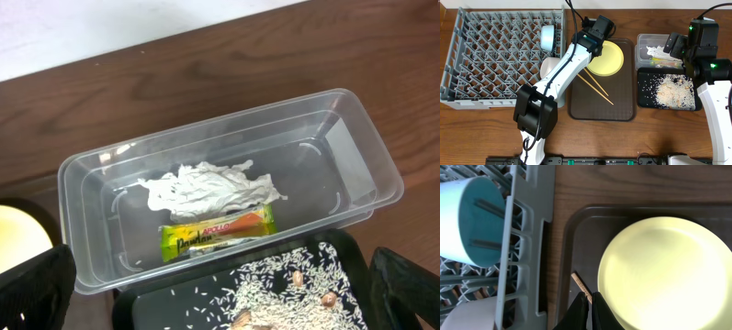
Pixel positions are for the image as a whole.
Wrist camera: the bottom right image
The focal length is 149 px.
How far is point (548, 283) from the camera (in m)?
0.253
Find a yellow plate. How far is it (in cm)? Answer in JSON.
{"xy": [663, 270], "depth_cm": 20.7}
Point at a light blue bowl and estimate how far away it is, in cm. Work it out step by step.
Location: (467, 225)
Endpoints: (472, 177), (472, 265)
Size in pixels = 265 − 177 = 88 px
Real size ≈ 9.8 cm
Distance = focal length × real size / size in pixels = 149 × 9.8 / 88 = 16.6 cm
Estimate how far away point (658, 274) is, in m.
0.208
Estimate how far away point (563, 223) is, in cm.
26.4
